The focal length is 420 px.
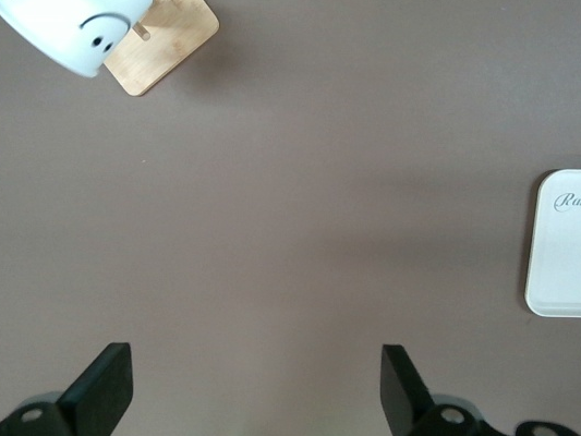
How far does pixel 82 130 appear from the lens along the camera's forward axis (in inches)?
23.54

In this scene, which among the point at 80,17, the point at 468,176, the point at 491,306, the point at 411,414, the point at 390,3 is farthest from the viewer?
the point at 491,306

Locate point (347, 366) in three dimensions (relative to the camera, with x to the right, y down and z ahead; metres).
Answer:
(0.089, 0.234, 0.671)

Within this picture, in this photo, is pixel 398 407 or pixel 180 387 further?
pixel 180 387

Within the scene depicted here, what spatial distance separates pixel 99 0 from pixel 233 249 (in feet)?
1.300

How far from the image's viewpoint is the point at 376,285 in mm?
641

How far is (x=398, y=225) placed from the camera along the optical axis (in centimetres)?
62.0

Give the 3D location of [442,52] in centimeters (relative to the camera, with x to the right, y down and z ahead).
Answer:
(20.5, -22.4, 56.7)

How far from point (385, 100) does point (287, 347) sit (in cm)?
39.8

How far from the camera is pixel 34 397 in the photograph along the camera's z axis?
693 millimetres

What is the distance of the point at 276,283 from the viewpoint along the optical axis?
643 millimetres

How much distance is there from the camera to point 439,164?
1.968 feet

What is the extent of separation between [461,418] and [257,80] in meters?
0.539

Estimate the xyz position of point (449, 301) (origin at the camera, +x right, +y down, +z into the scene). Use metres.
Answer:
(0.241, 0.126, 0.644)

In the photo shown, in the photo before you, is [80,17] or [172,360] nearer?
[80,17]

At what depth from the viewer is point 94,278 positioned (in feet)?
2.122

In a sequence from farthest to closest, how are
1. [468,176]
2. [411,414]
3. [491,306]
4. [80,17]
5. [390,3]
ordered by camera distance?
[491,306] → [468,176] → [390,3] → [80,17] → [411,414]

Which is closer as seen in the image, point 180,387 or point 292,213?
point 292,213

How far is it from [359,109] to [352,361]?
1.262ft

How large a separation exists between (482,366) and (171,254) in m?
0.512

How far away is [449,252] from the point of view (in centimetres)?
62.7

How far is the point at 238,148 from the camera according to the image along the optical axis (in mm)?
600

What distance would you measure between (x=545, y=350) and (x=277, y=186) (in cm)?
48.5
